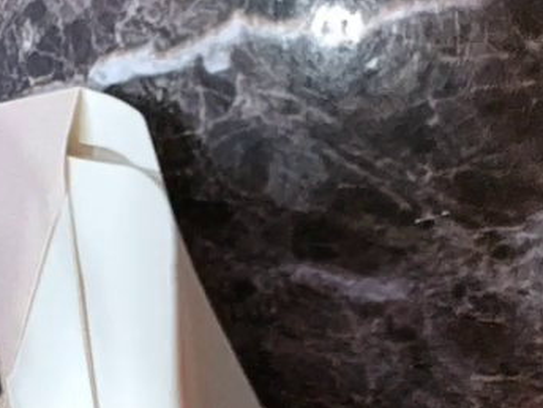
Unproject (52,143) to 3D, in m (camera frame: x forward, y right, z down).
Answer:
(0.098, -0.041, -0.012)

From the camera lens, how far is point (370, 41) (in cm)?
6.3

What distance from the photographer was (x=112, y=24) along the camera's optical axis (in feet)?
0.28

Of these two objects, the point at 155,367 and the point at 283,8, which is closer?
the point at 283,8

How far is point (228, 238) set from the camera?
0.261 ft

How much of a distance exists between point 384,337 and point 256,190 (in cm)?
2.6

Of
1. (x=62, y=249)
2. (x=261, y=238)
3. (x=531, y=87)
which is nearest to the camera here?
(x=531, y=87)

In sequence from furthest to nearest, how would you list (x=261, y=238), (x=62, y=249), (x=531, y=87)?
(x=62, y=249) > (x=261, y=238) > (x=531, y=87)

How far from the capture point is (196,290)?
0.08m

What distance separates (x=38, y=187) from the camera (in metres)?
0.10

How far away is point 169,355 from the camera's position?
3.42 inches

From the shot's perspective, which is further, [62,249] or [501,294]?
[62,249]

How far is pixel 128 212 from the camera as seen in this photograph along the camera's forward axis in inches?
3.44

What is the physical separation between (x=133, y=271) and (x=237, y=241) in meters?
0.02

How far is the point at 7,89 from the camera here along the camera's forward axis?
0.11 meters

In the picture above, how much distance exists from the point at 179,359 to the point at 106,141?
0.127 ft

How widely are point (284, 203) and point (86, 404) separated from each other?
0.220 feet

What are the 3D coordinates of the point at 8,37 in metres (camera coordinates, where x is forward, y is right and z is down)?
(0.103, -0.054, -0.037)

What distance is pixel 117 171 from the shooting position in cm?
8.8

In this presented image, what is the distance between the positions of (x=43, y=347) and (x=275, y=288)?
66 mm

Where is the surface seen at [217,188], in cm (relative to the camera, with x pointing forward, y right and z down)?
(7.9, -0.8, -0.2)

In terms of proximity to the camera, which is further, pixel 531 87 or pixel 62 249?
pixel 62 249

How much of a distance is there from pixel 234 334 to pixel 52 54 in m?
0.06
